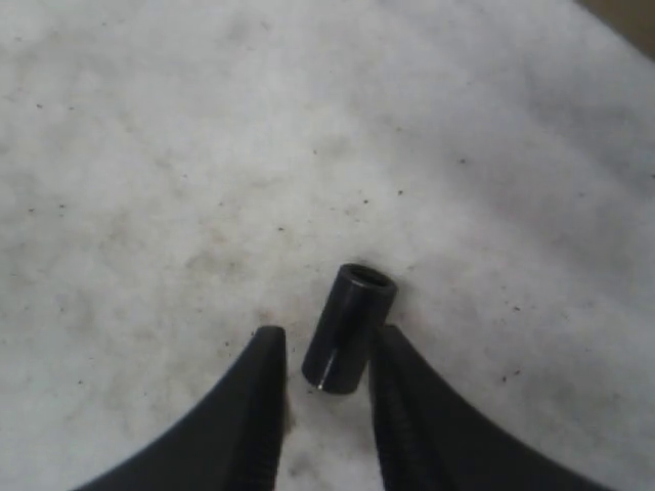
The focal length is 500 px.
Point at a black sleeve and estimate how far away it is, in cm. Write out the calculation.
Position in the image: (350, 322)
Opposite edges: (324, 390), (372, 269)
Size in pixels = √((372 - 324)² + (390 - 269)²) = 130 px
Physical size ≈ 3.7 cm
Depth = focal length · physical size / size in pixels = 500 · 3.7 / 130 = 14.2 cm
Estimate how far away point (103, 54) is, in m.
0.147
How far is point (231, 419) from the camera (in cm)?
7.7
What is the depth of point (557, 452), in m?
0.156
